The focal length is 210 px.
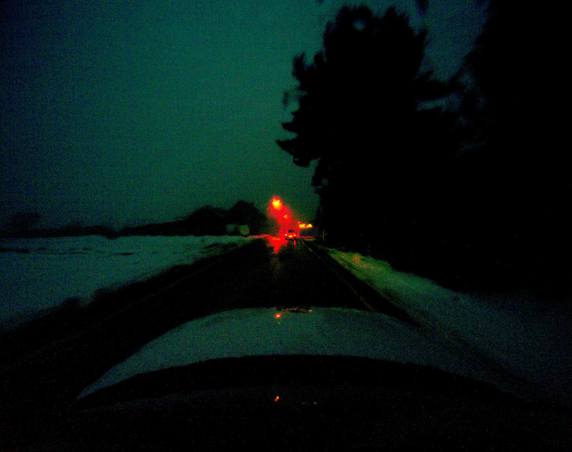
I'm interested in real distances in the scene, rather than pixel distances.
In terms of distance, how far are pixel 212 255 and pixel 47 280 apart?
5740 millimetres

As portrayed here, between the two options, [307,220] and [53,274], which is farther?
[307,220]

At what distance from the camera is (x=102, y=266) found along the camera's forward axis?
869 centimetres

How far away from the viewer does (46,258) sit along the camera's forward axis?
38.9 ft

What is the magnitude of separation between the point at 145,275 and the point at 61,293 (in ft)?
5.86

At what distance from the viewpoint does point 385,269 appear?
263 inches

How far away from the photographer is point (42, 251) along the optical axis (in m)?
17.1

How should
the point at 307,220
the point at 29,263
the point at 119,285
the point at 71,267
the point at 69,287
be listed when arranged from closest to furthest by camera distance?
the point at 119,285
the point at 69,287
the point at 71,267
the point at 29,263
the point at 307,220

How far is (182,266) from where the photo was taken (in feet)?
26.1

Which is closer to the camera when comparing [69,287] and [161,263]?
[69,287]

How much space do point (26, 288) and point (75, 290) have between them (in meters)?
1.57

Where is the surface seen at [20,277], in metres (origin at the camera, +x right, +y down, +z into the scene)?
(-8.68, 1.68, 6.90)

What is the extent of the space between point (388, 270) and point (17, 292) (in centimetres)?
1006

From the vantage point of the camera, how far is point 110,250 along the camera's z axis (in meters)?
15.7

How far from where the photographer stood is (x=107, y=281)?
6.72m

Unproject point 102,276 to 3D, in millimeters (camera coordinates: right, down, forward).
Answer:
(-6359, 1721, 7241)

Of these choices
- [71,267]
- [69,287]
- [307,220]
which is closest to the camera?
[69,287]

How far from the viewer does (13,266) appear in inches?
387

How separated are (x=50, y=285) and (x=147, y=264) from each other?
3.32 meters

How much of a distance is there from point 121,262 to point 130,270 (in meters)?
2.59

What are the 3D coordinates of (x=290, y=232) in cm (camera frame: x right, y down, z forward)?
(3, 115, 3058)

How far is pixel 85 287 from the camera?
5.98 metres

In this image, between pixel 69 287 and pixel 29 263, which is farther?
pixel 29 263
